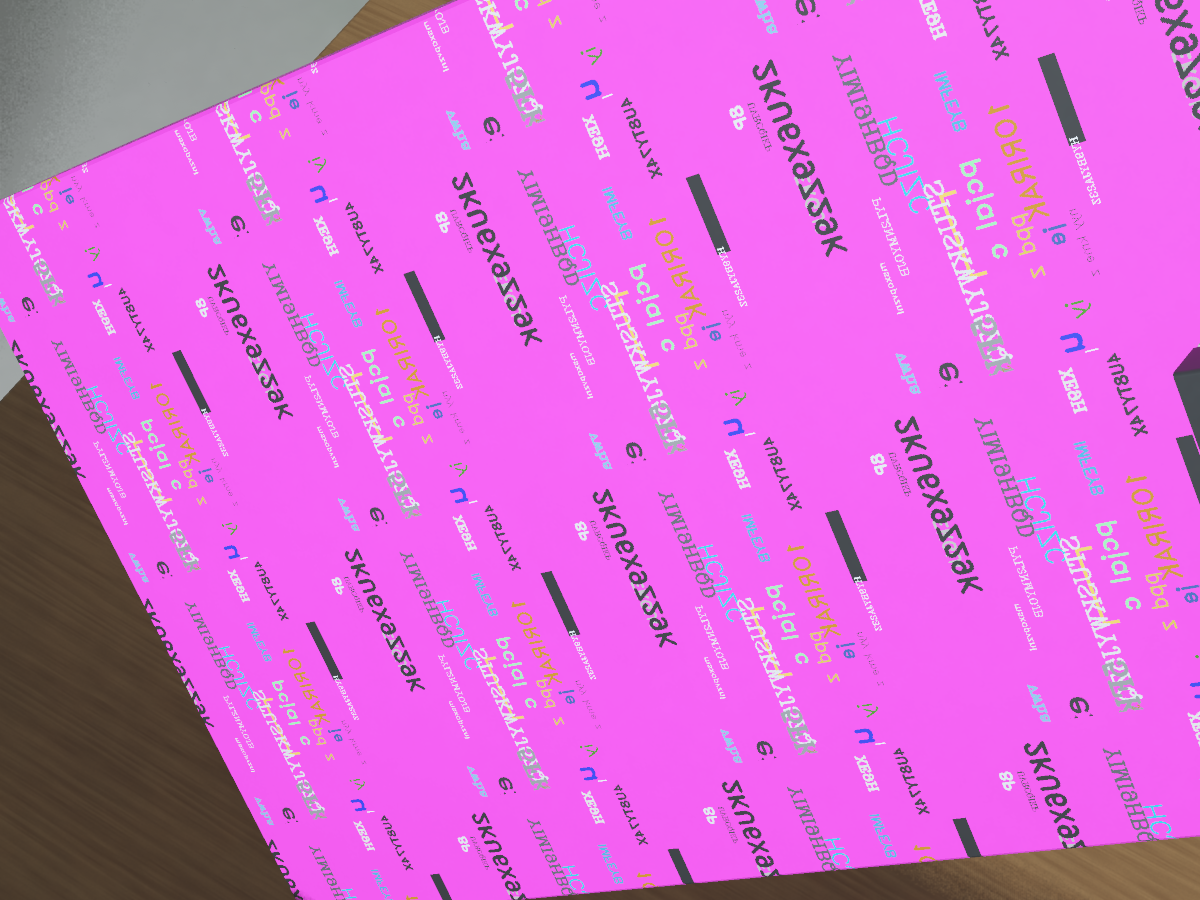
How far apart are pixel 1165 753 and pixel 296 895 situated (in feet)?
0.73

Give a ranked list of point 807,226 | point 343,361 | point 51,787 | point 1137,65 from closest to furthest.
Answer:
1. point 1137,65
2. point 807,226
3. point 343,361
4. point 51,787

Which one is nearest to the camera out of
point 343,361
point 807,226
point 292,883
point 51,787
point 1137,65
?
point 1137,65

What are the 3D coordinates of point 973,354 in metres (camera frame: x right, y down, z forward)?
(0.063, -0.016, 0.333)

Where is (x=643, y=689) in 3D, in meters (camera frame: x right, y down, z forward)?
(0.009, 0.049, 0.399)

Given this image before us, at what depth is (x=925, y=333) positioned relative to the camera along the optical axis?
33.6 centimetres

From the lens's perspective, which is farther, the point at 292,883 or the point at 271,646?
the point at 292,883

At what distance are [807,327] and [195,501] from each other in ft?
0.52

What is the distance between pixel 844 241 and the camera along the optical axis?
1.101 ft

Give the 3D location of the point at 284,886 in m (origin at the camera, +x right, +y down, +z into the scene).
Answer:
(-0.100, 0.139, 0.625)

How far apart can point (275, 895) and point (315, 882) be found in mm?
160

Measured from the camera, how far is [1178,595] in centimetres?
33.4

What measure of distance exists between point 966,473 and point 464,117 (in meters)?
0.11

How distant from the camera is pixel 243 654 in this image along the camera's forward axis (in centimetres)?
45.0

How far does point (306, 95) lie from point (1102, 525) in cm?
16.8

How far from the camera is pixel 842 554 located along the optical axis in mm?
363

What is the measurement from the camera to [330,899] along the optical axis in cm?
47.2

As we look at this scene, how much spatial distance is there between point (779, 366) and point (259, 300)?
11.5cm

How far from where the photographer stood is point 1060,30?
0.30m

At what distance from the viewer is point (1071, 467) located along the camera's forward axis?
0.33 m

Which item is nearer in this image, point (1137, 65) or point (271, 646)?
point (1137, 65)

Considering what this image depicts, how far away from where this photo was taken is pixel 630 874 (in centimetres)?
42.2
